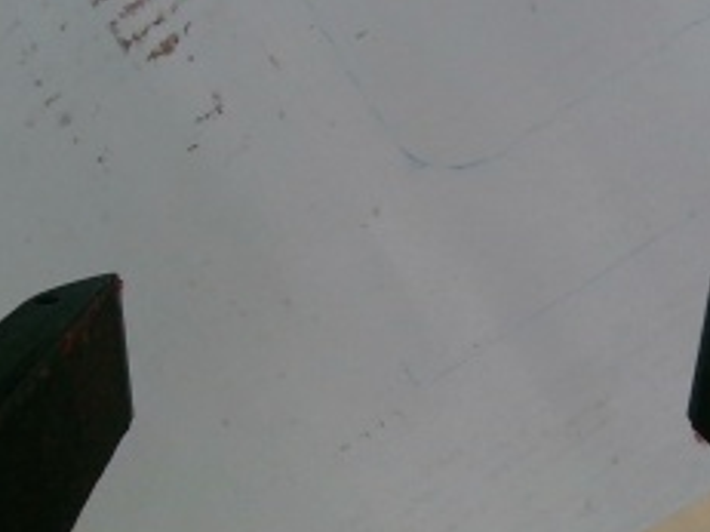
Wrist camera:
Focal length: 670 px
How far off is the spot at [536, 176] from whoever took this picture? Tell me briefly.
Along the camera's viewing axis, the spot at [536, 176] is 28.1 cm out.
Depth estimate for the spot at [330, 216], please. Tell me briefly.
The spot at [330, 216] has a depth from the camera of 28.4 cm.
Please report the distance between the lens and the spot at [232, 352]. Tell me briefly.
The camera is separated from the spot at [232, 352] by 29.1 cm.
